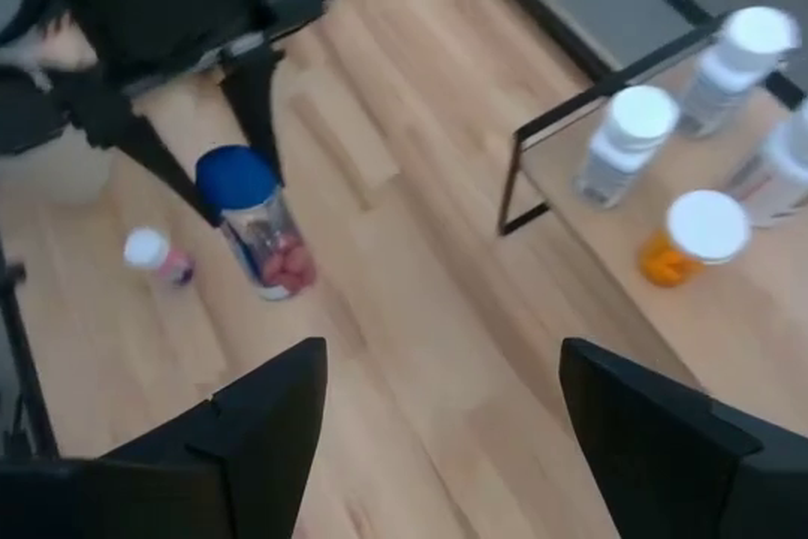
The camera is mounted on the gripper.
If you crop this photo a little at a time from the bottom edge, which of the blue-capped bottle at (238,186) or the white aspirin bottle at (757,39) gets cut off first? The blue-capped bottle.
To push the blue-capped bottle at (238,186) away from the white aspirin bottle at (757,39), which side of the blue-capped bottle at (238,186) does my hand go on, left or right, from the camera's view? Right.
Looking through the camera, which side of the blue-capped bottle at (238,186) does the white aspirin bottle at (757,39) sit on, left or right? Right.
